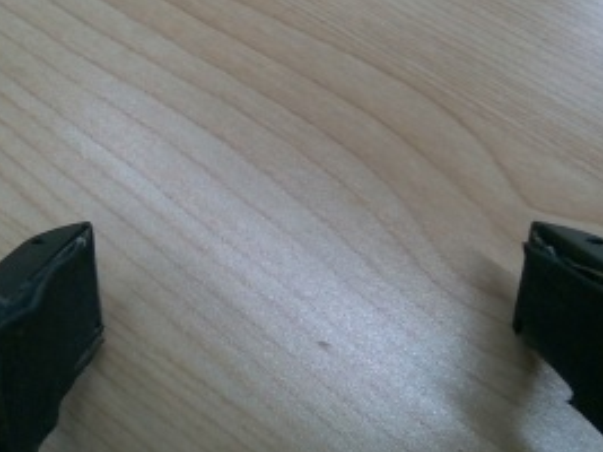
<question>What distance separates the spot at (98, 353) from the camera? In millimetres, please.</question>
<answer>98 mm.</answer>
<question>Give an estimate of the distance between the spot at (249, 294) and the spot at (138, 62). In millimetres, please.</question>
<answer>70 mm.</answer>
<question>How far away from the viewer does the spot at (59, 218) sit? In millimetres, please.</question>
<answer>108 mm.</answer>
<question>Depth to the spot at (251, 16), please. In millimetres, please.</question>
<answer>134 mm.</answer>
